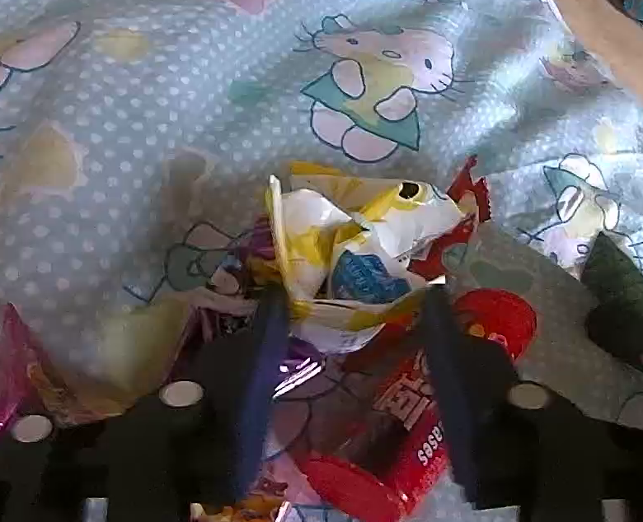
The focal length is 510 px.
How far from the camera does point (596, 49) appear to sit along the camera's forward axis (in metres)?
0.572

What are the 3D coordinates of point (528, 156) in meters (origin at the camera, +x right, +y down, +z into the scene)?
(0.121, -0.059, 0.274)

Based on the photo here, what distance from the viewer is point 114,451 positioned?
70 millimetres

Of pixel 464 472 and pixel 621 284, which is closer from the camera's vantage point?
pixel 464 472

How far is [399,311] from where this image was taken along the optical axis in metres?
0.122

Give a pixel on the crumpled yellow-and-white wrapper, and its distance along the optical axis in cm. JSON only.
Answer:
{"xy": [360, 243], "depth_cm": 13.6}

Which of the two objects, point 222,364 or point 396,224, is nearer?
point 222,364

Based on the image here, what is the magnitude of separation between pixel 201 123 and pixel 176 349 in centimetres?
9.1

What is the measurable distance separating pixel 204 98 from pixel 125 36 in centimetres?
4.0

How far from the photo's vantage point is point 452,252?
20.1cm

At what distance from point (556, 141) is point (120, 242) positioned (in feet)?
0.850

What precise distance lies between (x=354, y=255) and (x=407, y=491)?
0.064 meters

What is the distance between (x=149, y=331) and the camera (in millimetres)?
140

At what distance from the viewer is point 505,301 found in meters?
0.173

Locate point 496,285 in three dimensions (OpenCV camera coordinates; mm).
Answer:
(74, 12, 208)

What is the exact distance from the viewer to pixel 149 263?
153mm

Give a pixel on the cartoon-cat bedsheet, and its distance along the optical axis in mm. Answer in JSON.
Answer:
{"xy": [30, 28], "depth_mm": 165}

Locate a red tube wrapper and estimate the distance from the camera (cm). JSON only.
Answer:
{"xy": [401, 449], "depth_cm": 12.4}

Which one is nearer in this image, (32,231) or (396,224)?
(32,231)

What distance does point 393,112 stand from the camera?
0.241 meters
